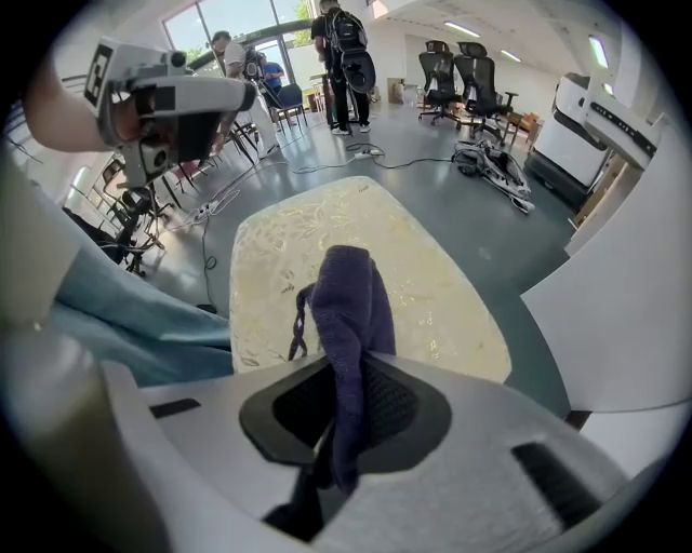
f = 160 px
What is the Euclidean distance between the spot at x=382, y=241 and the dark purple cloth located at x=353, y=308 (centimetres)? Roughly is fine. roughly 10 centimetres
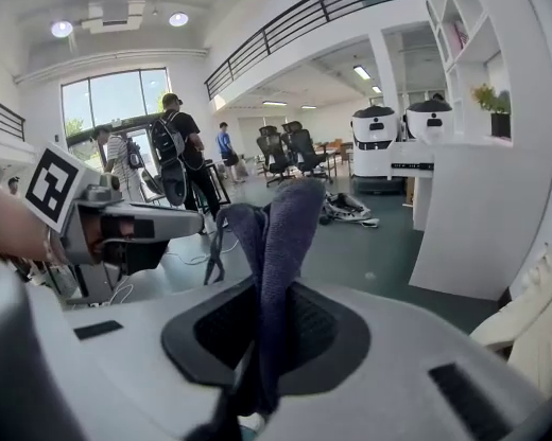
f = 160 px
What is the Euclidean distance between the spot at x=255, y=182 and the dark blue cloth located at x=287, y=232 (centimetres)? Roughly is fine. roughly 386 centimetres
